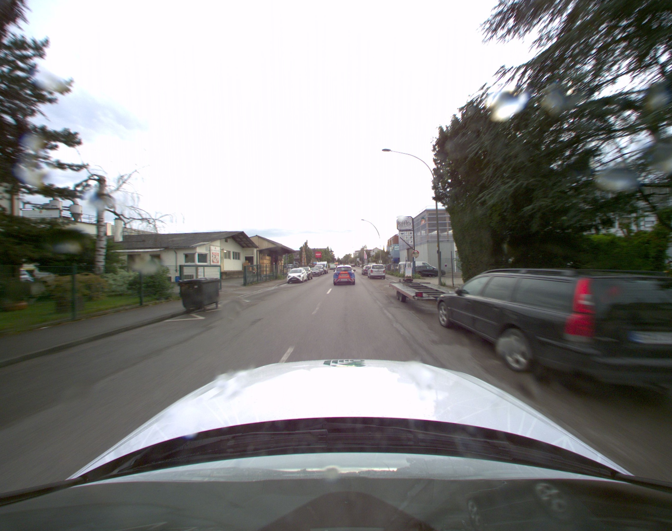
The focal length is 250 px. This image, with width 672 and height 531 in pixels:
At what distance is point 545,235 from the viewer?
32.6 ft

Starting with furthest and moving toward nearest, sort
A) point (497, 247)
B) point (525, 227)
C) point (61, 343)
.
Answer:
point (497, 247) > point (525, 227) > point (61, 343)

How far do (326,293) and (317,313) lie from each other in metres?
5.49

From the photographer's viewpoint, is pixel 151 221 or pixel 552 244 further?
pixel 151 221

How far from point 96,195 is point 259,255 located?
122 feet

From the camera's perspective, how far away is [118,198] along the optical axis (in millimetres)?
10757

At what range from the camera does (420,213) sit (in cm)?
5521

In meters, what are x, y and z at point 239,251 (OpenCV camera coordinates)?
(-16.69, -2.08, 41.59)

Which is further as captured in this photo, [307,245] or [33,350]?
[307,245]

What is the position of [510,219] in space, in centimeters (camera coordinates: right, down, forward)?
(608, -158, 902)

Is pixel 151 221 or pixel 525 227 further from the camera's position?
pixel 151 221

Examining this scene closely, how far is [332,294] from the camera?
43.4 ft

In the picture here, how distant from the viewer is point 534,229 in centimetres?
968

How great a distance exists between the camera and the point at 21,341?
5.70 m

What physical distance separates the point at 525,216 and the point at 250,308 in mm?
10622

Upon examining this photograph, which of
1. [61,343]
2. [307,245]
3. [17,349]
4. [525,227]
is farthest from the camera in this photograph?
[307,245]

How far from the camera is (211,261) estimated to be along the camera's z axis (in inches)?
1133

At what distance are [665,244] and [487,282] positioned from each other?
36.4 ft

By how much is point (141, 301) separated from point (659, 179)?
15767mm

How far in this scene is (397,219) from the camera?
25856mm

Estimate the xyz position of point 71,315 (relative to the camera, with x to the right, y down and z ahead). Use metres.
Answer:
(-8.80, 1.67, 8.21)

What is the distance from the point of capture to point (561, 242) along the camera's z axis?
33.5 feet

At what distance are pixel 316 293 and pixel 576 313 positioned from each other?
11.7m
